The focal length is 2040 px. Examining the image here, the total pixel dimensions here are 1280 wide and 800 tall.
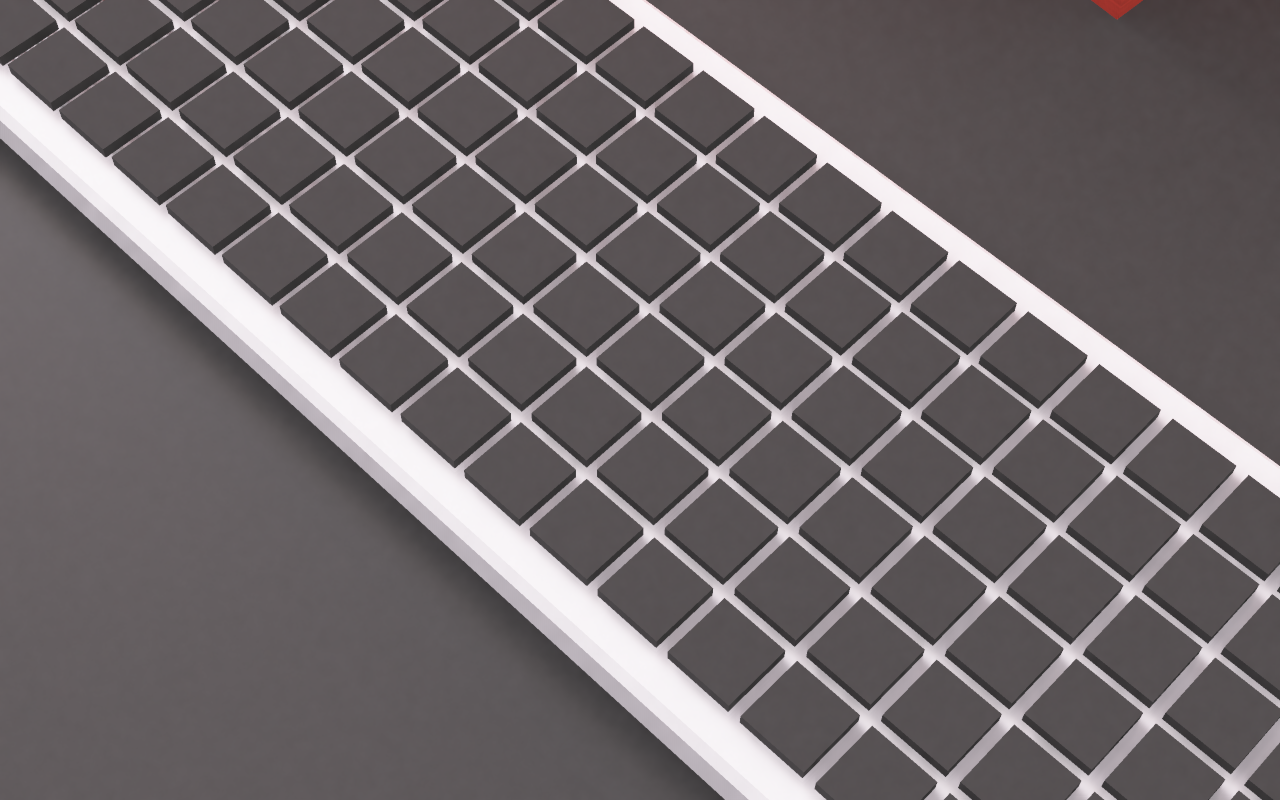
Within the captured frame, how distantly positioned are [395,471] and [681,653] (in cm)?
7.2

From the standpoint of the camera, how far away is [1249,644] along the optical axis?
39.4cm

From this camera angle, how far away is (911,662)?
39.1cm

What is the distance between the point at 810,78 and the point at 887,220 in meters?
0.06

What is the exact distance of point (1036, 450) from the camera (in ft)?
1.36

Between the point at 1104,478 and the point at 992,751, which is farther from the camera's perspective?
the point at 1104,478

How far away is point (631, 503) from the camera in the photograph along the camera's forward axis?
41.0 centimetres

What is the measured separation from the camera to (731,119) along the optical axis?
1.511 ft

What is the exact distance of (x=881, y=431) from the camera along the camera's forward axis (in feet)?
1.37

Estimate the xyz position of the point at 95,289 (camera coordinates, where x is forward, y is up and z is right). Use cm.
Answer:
(45.4, 2.5, -12.1)

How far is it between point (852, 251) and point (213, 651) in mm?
159

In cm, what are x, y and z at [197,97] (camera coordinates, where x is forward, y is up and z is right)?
(46.2, 6.9, -10.0)

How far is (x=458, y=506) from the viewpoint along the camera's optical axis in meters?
0.41

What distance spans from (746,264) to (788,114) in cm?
4.6

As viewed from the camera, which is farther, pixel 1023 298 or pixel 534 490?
pixel 1023 298

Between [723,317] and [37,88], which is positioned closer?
[723,317]

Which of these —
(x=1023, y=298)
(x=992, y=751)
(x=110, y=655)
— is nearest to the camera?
(x=992, y=751)

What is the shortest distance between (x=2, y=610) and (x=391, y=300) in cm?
10.2

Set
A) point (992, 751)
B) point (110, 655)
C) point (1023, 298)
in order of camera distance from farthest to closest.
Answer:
point (1023, 298), point (110, 655), point (992, 751)

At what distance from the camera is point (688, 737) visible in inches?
15.22

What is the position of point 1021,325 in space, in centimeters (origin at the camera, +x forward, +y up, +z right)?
(43.2, 1.6, 8.1)

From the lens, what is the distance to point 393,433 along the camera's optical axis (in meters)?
0.42

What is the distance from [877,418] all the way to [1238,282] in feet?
0.33
